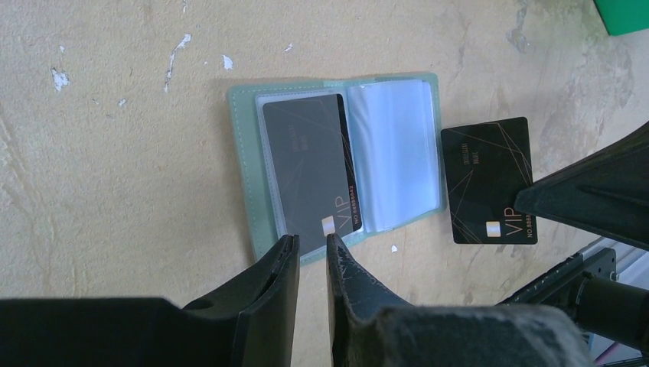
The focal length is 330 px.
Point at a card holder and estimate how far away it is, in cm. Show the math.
Position in the image: (388, 103)
Opposite edges: (332, 80), (342, 233)
Span in the image = √((342 - 332)² + (233 - 80)²) = 153 px
Real span ≈ 9.3 cm
Distance = focal length · real span / span in the image = 330 · 9.3 / 153 = 20.1 cm
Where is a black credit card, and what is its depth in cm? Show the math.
Position in the image: (487, 162)
Opposite edges: (483, 123), (497, 243)
Span in the image = √((497 - 483)² + (243 - 123)²) = 121 px
Real span ≈ 8.3 cm
Distance = focal length · real span / span in the image = 330 · 8.3 / 121 = 22.6 cm
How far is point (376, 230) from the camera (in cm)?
21.6
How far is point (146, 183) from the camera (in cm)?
15.4
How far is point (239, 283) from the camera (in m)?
0.09
